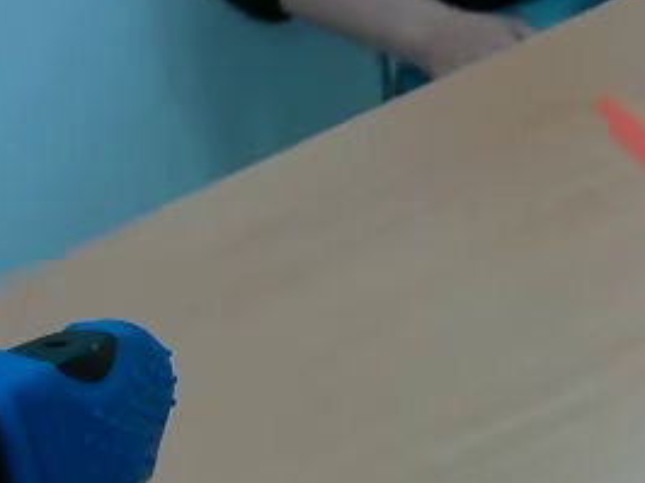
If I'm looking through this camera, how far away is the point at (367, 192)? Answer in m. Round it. 0.53 meters
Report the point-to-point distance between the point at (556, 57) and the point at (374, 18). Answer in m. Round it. 0.33 meters
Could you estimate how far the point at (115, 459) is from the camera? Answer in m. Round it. 0.11 meters
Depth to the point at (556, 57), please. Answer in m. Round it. 0.58 meters
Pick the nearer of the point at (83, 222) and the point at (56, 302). the point at (56, 302)
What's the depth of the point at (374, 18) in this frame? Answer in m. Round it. 0.88 meters
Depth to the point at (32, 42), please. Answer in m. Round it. 0.92 meters
